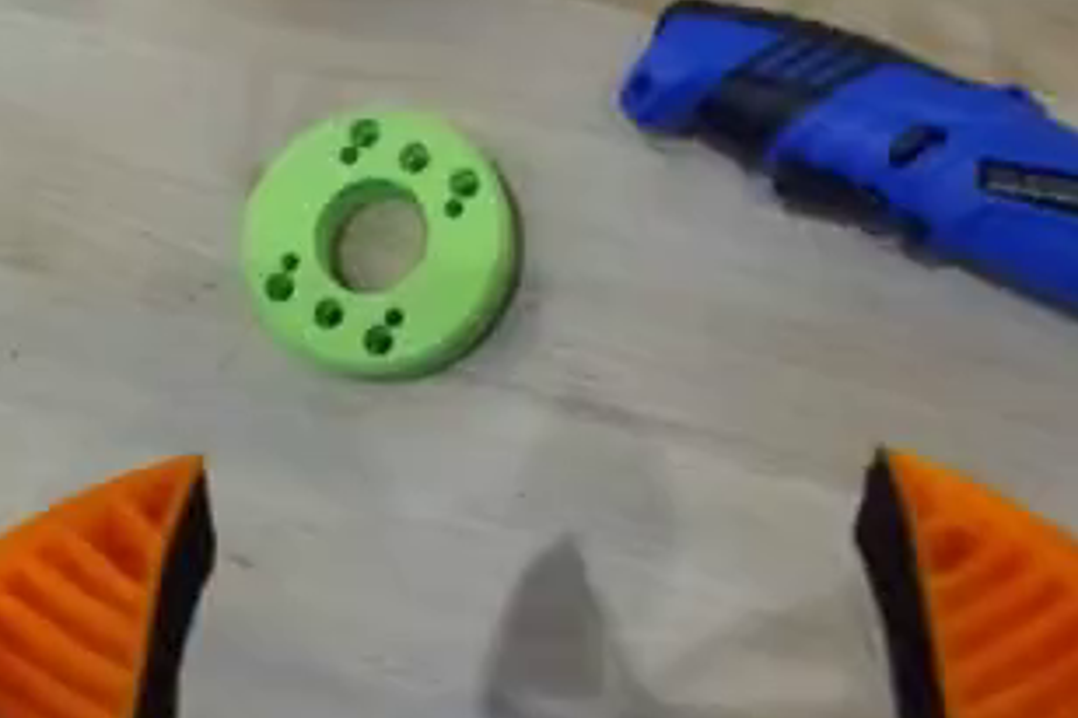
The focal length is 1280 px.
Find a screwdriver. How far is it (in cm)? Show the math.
Pixel: (904, 148)
Endpoints: (980, 272), (1043, 109)
Size in the image = sqrt((1043 - 980)^2 + (272 - 109)^2) = 175 px
Real size ≈ 5.0 cm
Depth = focal length * real size / size in the image = 1280 * 5.0 / 175 = 36.6 cm
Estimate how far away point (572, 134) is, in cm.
42.9
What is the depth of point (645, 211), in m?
0.421
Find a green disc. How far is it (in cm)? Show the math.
Pixel: (383, 155)
Endpoints: (243, 243), (516, 243)
Size in the image = 516 - 243 = 273 px
Real size ≈ 9.1 cm
Depth = focal length * real size / size in the image = 1280 * 9.1 / 273 = 42.7 cm
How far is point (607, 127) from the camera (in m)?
0.428
